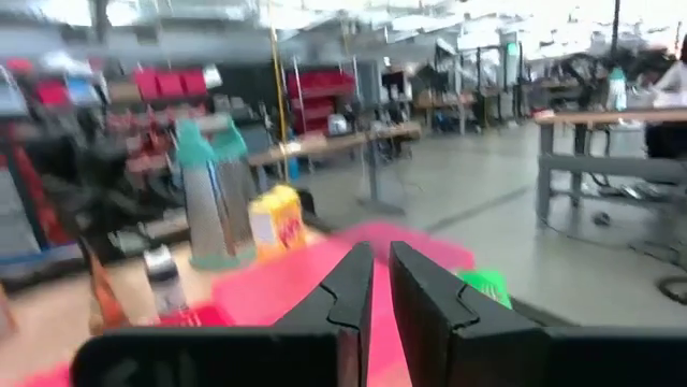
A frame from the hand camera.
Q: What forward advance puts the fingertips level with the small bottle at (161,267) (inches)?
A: 10.4 inches
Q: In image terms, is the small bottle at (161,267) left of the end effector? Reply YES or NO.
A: YES
